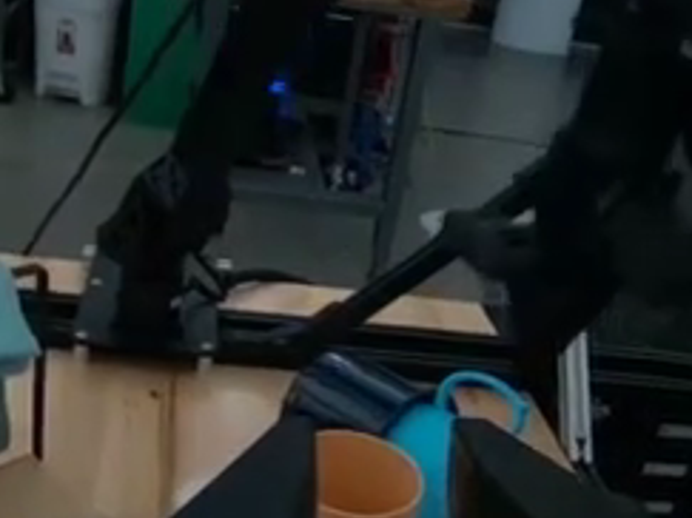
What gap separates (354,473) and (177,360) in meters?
0.34

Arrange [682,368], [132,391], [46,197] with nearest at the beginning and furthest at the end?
[132,391], [682,368], [46,197]

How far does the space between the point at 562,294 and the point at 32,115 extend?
4.29 metres

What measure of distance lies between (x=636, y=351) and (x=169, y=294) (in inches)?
18.55

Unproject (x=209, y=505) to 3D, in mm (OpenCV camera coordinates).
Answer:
(-12, 22, 80)

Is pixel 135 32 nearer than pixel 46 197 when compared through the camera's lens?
No

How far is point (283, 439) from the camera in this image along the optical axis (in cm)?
9.5

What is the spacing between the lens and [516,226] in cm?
52.5

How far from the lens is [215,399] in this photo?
767 mm

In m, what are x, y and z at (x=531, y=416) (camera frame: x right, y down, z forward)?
(0.166, 0.143, 0.830)

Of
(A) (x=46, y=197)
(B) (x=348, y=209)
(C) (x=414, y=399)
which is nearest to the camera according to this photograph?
(C) (x=414, y=399)

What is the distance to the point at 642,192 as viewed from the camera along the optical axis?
0.52m

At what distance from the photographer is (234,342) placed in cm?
82.4

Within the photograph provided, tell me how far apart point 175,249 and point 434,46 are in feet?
6.49

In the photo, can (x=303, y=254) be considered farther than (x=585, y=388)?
Yes

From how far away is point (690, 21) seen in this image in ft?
1.57

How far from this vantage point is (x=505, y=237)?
518 millimetres

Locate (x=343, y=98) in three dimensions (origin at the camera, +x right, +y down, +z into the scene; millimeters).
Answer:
(-15, -622, 3640)

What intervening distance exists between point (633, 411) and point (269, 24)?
1.674 ft

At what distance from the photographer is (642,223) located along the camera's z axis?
0.52m

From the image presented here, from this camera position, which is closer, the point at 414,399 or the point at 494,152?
the point at 414,399

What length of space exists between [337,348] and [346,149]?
259.7 cm

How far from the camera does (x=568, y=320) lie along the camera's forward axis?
584mm
